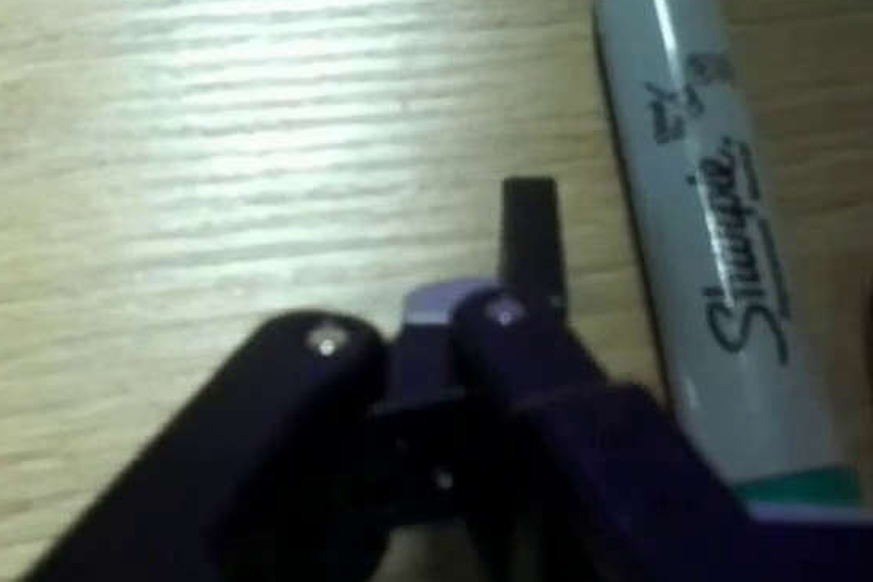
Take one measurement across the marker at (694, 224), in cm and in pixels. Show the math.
Actual size ≈ 2.0 cm
Edge pixels: (637, 241), (768, 204)
Size in pixels = √((768 − 637)² + (241 − 204)²) = 136 px
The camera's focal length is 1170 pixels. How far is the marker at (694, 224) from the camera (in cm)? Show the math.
Depth = focal length × actual size ÷ size in pixels = 1170 × 2.0 ÷ 136 = 17.2 cm
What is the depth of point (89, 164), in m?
0.177
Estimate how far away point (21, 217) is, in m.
0.174
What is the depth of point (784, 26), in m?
0.199
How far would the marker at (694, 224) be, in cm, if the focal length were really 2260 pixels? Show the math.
Depth = focal length × actual size ÷ size in pixels = 2260 × 2.0 ÷ 136 = 33.2 cm
